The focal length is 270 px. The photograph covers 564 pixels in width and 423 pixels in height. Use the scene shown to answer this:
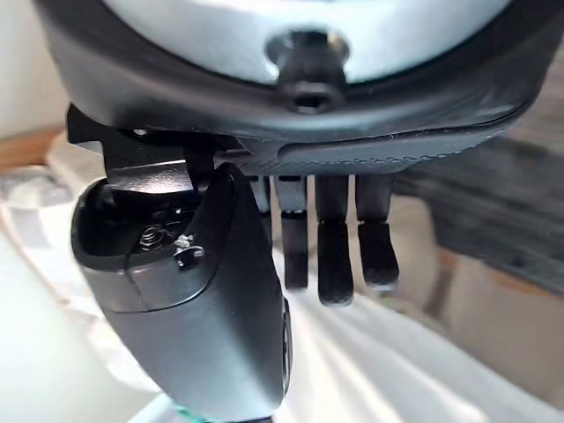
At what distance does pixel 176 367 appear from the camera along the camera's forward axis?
6.7 cm

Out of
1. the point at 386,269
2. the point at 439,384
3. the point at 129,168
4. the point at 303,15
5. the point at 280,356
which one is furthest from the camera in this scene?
the point at 439,384

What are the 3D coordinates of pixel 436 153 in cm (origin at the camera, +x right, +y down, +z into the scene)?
(4.0, -1.7, 7.2)

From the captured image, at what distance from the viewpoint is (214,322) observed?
6.1 centimetres

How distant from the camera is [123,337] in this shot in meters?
0.063

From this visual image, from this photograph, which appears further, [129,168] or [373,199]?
[373,199]

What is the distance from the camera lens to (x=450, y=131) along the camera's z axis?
62 mm

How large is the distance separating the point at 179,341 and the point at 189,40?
6.0 centimetres

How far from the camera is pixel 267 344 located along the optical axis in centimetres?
7.8

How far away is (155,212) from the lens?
0.064 metres

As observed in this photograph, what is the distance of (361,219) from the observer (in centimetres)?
14.5

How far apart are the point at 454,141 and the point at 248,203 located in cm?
5.3

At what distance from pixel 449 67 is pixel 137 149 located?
0.064 m

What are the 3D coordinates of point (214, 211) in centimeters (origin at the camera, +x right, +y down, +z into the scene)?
(-1.6, -0.1, 6.0)

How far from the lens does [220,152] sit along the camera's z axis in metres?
0.081

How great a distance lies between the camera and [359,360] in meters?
0.226

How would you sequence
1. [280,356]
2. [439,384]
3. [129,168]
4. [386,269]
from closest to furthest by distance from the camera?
[129,168], [280,356], [386,269], [439,384]

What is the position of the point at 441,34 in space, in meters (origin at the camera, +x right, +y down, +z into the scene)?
(0.024, -0.028, 0.042)

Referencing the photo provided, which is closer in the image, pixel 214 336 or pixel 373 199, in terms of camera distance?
pixel 214 336

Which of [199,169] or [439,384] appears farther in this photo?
[439,384]

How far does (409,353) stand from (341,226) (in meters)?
0.149

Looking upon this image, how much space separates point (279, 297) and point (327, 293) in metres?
0.058
